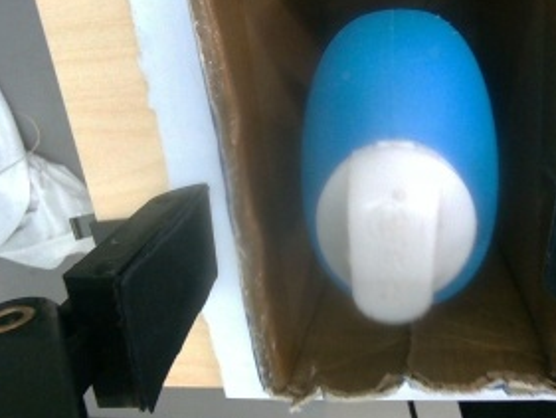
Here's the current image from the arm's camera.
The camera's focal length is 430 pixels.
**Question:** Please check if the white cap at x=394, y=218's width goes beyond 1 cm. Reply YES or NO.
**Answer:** YES.

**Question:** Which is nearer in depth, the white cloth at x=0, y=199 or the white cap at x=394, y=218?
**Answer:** The white cap is nearer.

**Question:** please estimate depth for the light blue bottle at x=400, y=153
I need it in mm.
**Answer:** Around 70 mm.

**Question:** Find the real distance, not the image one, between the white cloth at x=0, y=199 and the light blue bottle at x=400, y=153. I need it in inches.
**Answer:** It comes to 52.0 in.

